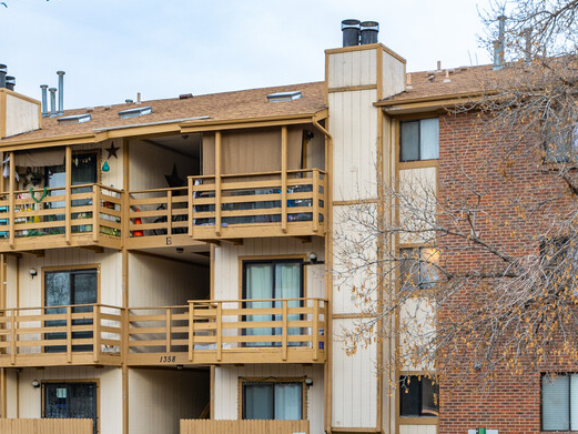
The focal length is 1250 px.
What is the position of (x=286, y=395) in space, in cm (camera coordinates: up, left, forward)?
(-418, 5, 2913)

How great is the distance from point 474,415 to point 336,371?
327 centimetres

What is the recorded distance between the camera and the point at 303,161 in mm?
29196

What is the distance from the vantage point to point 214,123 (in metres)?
29.2

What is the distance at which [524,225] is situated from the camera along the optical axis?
83.3ft

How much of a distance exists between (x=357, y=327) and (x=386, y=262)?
1.61m

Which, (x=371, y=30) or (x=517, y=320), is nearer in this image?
(x=517, y=320)

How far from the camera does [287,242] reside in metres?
29.4

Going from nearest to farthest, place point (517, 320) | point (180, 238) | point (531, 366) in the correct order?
point (517, 320), point (531, 366), point (180, 238)

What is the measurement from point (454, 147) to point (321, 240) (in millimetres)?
3853

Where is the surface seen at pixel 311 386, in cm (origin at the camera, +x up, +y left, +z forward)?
(-393, -51, 2878)

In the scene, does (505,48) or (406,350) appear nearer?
(505,48)

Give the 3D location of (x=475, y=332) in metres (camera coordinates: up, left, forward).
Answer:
(-2.04, -3.29, 22.05)

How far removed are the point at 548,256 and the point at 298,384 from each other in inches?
386

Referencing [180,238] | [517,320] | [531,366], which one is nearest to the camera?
[517,320]

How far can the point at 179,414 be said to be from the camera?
107 ft

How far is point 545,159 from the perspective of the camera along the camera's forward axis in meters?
21.7

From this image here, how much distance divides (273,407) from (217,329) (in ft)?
7.91

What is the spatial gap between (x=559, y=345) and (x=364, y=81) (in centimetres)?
756

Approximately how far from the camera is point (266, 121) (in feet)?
94.2

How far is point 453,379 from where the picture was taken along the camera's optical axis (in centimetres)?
2658

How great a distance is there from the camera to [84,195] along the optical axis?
99.1 feet

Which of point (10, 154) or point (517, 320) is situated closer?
point (517, 320)
